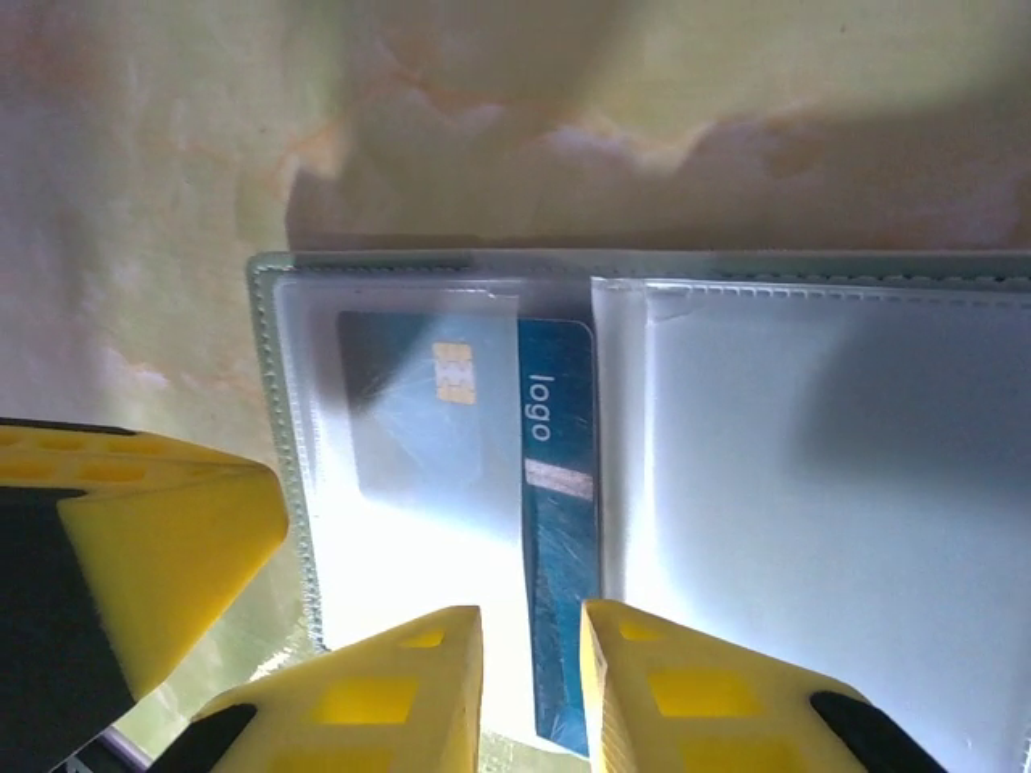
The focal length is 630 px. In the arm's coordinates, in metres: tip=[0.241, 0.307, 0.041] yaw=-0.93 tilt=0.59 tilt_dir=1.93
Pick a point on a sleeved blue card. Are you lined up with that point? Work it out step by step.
Sleeved blue card: at (556, 451)
Where the gripper would land: (590, 572)
Error right in the picture ≈ -0.006 m
Error up in the picture ≈ 0.022 m
Picture right, in the arm's axes = (cos(yaw), sin(yaw)) = (cos(-0.93), sin(-0.93)) = (0.598, -0.802)
Picture up, in the arm's axes = (-sin(yaw), cos(yaw)) = (0.802, 0.598)
Move = error right · picture right + error up · picture up = -0.006 · (0.598, -0.802) + 0.022 · (0.802, 0.598) = (0.014, 0.018) m
Goal = tip + move = (0.241, 0.307) + (0.014, 0.018) = (0.255, 0.325) m
Distance to move = √(0.014² + 0.018²) = 0.023 m
Lined up (within 0.02 m)? 0.023 ≥ 0.02, so no
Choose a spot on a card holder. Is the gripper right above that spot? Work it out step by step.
Card holder: at (806, 483)
Where the gripper would land: (590, 572)
Error right in the picture ≈ 0.032 m
Error up in the picture ≈ 0.024 m
Picture right, in the arm's axes = (cos(yaw), sin(yaw)) = (cos(-0.93), sin(-0.93)) = (0.598, -0.802)
Picture up, in the arm's axes = (-sin(yaw), cos(yaw)) = (0.802, 0.598)
Move = error right · picture right + error up · picture up = 0.032 · (0.598, -0.802) + 0.024 · (0.802, 0.598) = (0.038, -0.011) m
Goal = tip + move = (0.241, 0.307) + (0.038, -0.011) = (0.279, 0.296) m
Distance to move = √(0.038² + (-0.011)²) = 0.040 m
Lined up (within 0.02 m)? 0.040 ≥ 0.02, so no
